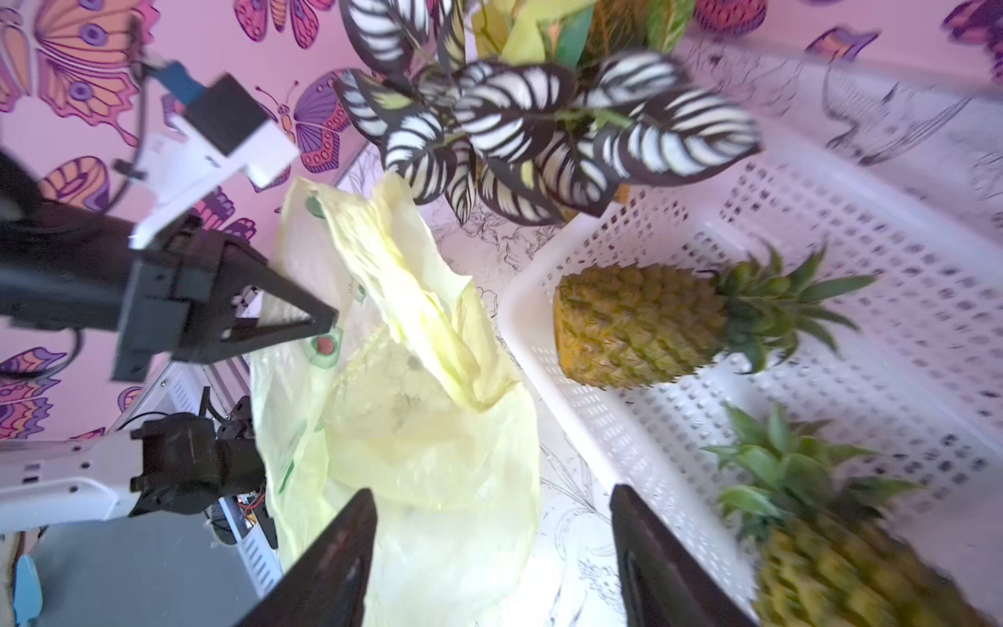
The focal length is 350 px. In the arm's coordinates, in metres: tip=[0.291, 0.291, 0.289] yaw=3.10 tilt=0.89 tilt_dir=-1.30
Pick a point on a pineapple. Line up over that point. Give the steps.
Pineapple: pixel (642, 323)
Spot straight below the gripper: (598, 469)
Offset right in the image ≈ 0.051 m
Offset up in the image ≈ 0.096 m
Image right, in the arm's axes = (cos(yaw), sin(yaw)) = (cos(3.10), sin(3.10)) = (-0.999, 0.042)
Image up, in the arm's axes = (-sin(yaw), cos(yaw)) = (-0.042, -0.999)
Move = offset right · image right + offset up · image up = 0.051 · (-0.999, 0.042) + 0.096 · (-0.042, -0.999) = (-0.055, -0.094) m
Target = tip + move = (0.291, 0.291) + (-0.055, -0.094) = (0.236, 0.197) m
Distance to move = √((-0.055)² + (-0.094)²) = 0.109 m
Lined up before the move (within 0.02 m)? 0.109 ≥ 0.02, so no
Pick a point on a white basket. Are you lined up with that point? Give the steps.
White basket: pixel (910, 395)
Spot straight below the gripper: (598, 469)
Offset right in the image ≈ 0.242 m
Offset up in the image ≈ 0.054 m
Image right, in the arm's axes = (cos(yaw), sin(yaw)) = (cos(3.10), sin(3.10)) = (-0.999, 0.042)
Image up, in the arm's axes = (-sin(yaw), cos(yaw)) = (-0.042, -0.999)
Move = offset right · image right + offset up · image up = 0.242 · (-0.999, 0.042) + 0.054 · (-0.042, -0.999) = (-0.244, -0.044) m
Target = tip + move = (0.291, 0.291) + (-0.244, -0.044) = (0.047, 0.247) m
Distance to move = √((-0.244)² + (-0.044)²) = 0.248 m
Lined up (within 0.02 m)? 0.248 ≥ 0.02, so no
